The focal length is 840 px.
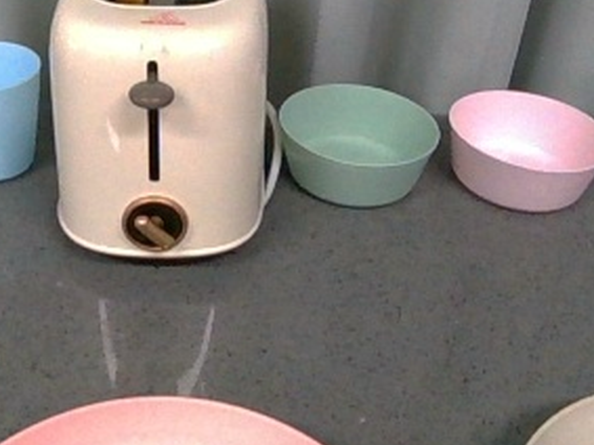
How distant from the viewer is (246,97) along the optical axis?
479 mm

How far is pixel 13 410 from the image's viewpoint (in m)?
0.442

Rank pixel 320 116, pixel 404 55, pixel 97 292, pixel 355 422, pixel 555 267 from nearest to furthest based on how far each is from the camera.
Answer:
pixel 355 422, pixel 97 292, pixel 555 267, pixel 320 116, pixel 404 55

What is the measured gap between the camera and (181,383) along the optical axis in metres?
0.469

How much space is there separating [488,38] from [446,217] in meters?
0.173

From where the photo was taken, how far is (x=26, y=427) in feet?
1.430

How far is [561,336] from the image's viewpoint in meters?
0.531

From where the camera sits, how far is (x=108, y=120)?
46.6 cm

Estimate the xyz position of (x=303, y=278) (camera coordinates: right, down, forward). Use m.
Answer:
(0.003, 0.035, 0.550)

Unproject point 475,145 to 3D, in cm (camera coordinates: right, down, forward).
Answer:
(12.9, -5.7, 62.8)

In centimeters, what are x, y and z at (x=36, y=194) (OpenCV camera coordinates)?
(-19.0, -2.0, 59.5)

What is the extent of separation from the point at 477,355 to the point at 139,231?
0.696 ft

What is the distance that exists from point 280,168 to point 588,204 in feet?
0.762

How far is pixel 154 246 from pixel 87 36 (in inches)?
5.39

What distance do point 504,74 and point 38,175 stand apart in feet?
1.314

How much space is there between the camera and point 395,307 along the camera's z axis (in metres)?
0.537

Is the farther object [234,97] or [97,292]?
[97,292]

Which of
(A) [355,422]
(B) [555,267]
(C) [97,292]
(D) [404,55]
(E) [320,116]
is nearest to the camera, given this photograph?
(A) [355,422]

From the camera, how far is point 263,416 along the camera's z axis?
16.40 inches

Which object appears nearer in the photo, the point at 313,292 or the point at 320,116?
the point at 313,292

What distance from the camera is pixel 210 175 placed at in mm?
494

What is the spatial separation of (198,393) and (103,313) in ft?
0.270
